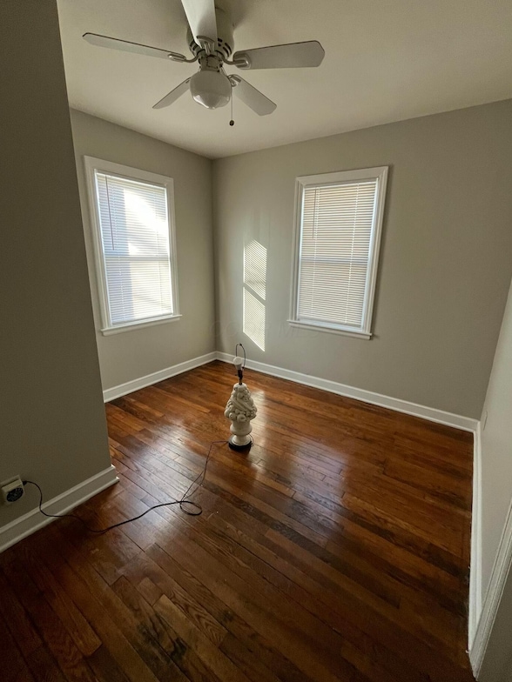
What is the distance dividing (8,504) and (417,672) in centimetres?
194

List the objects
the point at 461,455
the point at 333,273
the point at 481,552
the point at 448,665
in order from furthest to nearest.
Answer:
the point at 333,273 > the point at 461,455 > the point at 481,552 > the point at 448,665

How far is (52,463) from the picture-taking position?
5.43ft

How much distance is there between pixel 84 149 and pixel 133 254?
3.11 feet

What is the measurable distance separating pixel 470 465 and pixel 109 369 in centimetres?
330

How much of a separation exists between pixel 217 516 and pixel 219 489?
20 cm

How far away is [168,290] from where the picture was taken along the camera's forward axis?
11.2 feet

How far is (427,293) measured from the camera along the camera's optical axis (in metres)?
2.46

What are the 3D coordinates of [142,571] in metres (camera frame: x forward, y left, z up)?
(1.41, 0.53, -1.08)

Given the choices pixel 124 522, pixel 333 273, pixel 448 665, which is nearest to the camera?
pixel 448 665

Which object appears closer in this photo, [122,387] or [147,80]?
[147,80]

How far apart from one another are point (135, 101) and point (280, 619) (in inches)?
131

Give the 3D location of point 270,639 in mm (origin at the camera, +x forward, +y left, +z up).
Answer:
(1168, -61, -1170)

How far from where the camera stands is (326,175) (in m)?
2.74

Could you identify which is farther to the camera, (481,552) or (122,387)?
(122,387)

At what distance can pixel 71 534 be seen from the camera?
1.60m

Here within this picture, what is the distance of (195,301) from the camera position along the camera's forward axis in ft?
12.3

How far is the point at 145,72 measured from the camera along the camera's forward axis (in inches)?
70.0

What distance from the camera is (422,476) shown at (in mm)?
1996

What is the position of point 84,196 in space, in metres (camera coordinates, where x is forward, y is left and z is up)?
(2.50, 1.50, 1.29)

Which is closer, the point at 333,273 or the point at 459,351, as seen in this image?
the point at 459,351

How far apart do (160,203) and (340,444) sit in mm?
3030

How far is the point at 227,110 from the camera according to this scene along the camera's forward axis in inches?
86.6
